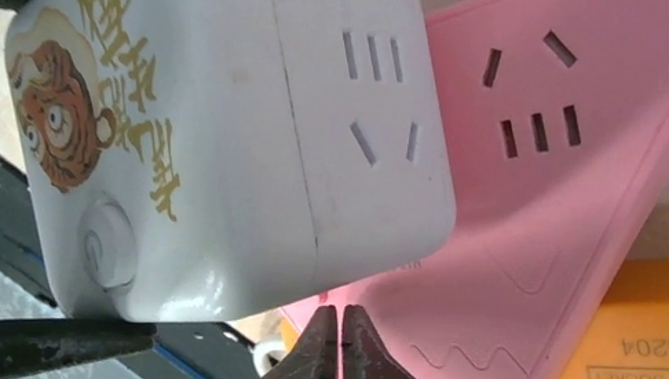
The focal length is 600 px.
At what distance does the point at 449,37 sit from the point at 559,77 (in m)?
0.024

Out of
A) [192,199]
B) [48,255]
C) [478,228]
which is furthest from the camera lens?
[478,228]

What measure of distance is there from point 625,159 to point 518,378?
0.175ft

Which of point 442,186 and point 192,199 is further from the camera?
point 442,186

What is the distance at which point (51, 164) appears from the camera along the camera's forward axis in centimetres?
10.1

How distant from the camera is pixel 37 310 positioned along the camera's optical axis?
404mm

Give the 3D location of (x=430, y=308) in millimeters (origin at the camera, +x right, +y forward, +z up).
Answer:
(23, 140, -28)

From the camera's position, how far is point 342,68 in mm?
96

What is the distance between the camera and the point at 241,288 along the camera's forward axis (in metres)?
0.078

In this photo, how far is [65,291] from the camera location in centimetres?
10.3

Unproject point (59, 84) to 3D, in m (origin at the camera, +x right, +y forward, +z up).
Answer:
(-0.043, 0.096, 0.016)

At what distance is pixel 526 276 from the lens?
0.122 meters

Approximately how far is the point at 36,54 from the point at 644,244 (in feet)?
0.497

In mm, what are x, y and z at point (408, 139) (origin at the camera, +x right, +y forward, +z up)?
(13, 106, 9)

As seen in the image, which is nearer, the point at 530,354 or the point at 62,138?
the point at 62,138

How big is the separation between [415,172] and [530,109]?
0.093 feet

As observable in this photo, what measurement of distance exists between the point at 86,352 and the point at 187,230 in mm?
30

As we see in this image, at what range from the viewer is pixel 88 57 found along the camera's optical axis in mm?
89

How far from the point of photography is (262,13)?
0.085 meters

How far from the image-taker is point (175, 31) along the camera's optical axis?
0.254 ft

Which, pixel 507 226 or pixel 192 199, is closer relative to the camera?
pixel 192 199

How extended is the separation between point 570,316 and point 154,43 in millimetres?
92

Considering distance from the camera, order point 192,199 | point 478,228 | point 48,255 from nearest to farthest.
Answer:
point 192,199, point 48,255, point 478,228
